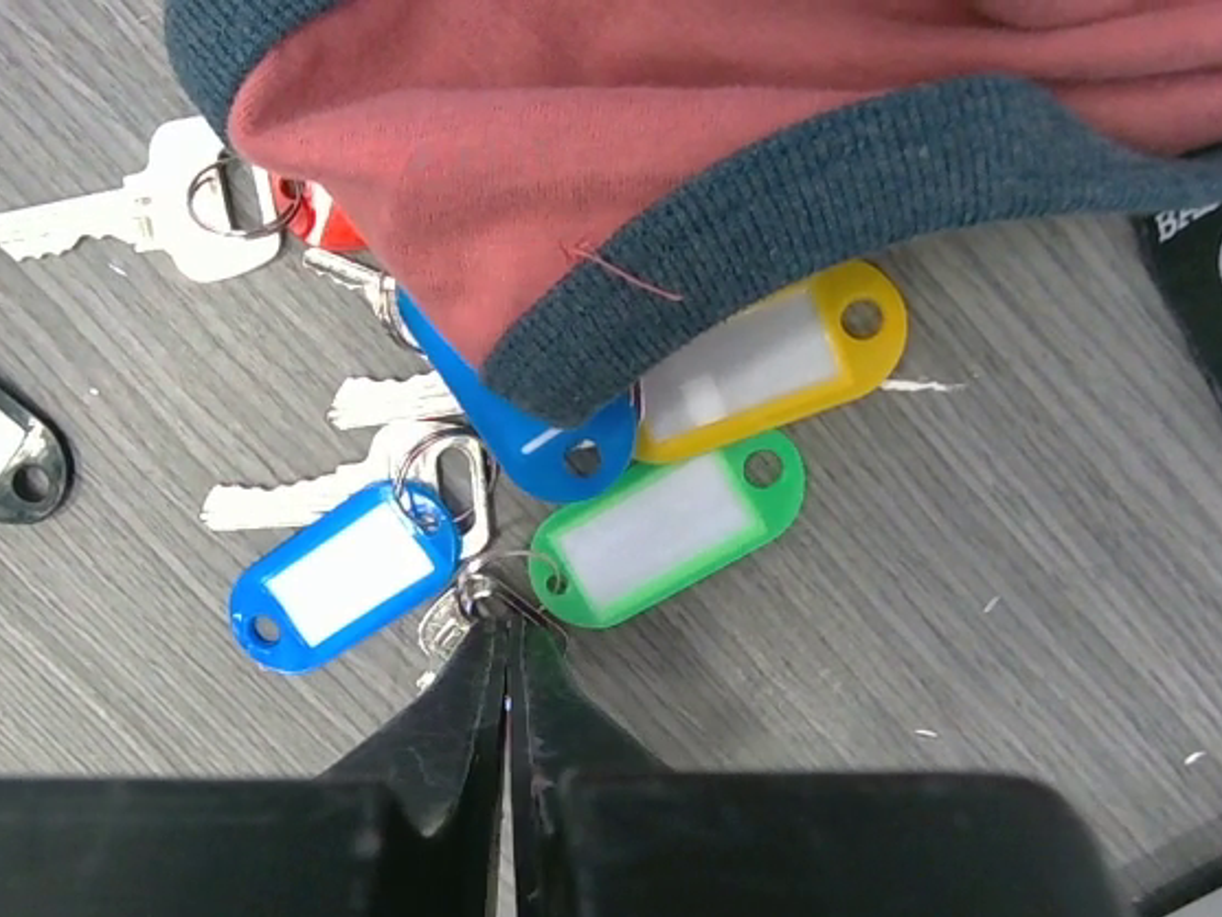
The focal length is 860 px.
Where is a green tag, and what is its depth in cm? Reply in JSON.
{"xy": [670, 525], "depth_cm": 14.1}
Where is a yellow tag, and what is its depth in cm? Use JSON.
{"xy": [821, 341], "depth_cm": 12.9}
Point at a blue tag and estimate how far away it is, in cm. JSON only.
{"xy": [378, 558], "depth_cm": 14.9}
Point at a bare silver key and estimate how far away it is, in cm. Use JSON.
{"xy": [143, 213], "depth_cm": 14.3}
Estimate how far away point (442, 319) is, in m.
0.118
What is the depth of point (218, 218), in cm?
14.0
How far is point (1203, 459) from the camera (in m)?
0.130
